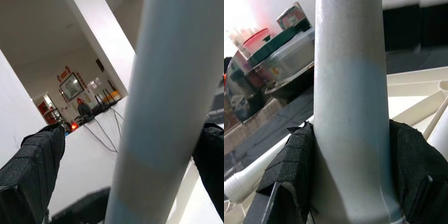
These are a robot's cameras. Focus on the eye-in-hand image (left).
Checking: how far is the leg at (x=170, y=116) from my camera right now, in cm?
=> The camera is 7.2 centimetres from the leg at (x=170, y=116).
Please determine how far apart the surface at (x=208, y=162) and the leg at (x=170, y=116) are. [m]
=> Looks like 0.029 metres.
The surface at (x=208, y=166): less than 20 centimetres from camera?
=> yes
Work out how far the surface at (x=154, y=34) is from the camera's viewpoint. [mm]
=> 70 millimetres.
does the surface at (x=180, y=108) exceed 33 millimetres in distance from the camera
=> yes
